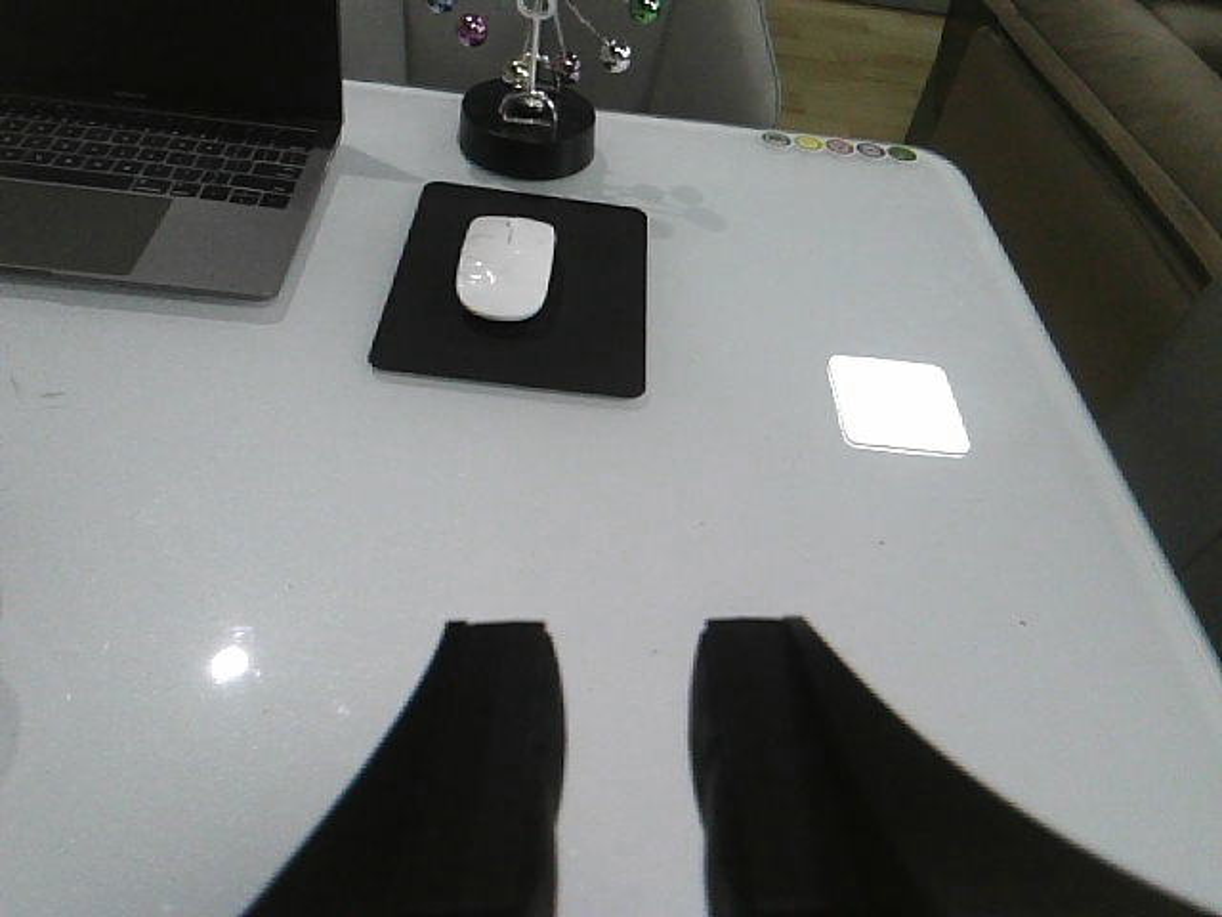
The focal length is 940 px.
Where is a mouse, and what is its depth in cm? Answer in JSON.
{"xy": [503, 276], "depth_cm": 58.7}
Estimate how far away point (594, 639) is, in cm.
43.8
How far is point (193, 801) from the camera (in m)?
0.36
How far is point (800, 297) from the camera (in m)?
0.65
